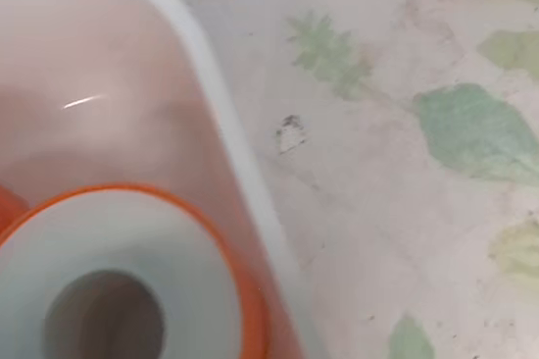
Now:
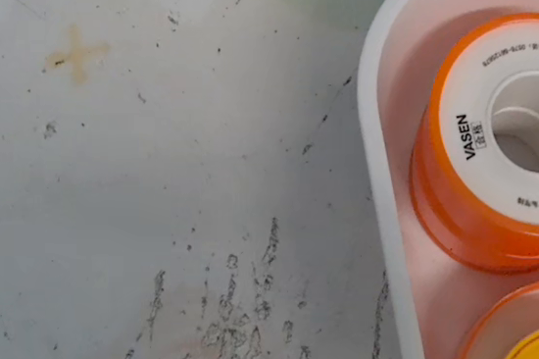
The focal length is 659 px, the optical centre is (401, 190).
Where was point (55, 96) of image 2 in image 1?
out of view
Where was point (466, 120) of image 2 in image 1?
out of view
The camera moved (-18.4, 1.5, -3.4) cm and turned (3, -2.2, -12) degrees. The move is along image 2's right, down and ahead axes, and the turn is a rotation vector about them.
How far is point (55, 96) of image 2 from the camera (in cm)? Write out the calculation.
In image 1: out of view, so can't triangulate
Depth ≈ 25.8 cm
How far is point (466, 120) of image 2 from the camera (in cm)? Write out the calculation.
In image 1: out of view, so can't triangulate
Depth ≈ 20.6 cm
